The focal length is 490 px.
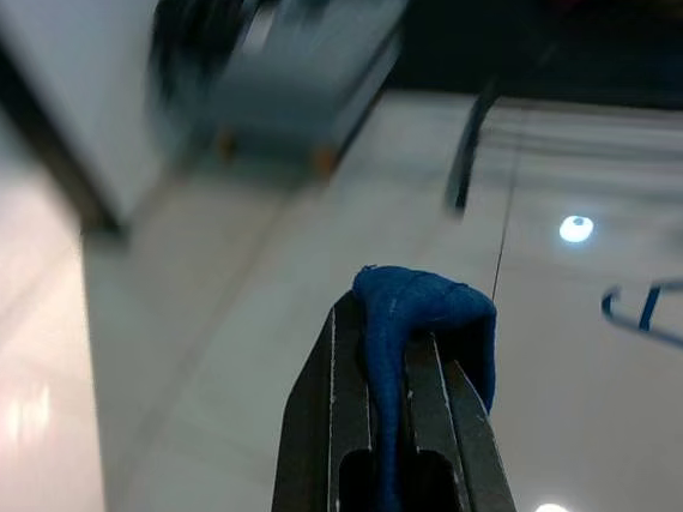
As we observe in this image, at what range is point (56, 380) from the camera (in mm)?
935

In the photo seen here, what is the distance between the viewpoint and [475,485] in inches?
2.53

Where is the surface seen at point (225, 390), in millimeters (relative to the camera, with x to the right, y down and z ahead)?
(-212, 245, 897)

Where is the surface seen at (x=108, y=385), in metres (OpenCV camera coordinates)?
(-0.442, 0.245, 0.922)

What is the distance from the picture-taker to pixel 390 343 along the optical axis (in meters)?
0.07

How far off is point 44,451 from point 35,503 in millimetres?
82

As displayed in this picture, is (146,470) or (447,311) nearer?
(447,311)

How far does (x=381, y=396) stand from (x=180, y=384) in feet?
3.02

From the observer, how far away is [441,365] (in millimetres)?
82

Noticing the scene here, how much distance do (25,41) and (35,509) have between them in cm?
80.6

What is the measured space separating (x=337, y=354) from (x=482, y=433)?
24 millimetres

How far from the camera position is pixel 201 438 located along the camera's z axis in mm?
854

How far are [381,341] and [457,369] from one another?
0.054 feet

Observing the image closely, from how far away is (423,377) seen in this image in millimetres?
77

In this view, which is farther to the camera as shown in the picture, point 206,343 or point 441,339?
point 206,343

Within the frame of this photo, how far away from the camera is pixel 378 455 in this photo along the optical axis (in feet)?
0.23

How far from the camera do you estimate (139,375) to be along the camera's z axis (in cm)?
92.9

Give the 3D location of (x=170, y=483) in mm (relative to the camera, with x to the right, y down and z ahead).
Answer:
(-286, 380, 819)

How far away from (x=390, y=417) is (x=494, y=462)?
0.01 meters

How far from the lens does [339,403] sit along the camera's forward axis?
70mm

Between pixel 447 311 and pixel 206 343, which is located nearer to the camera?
pixel 447 311
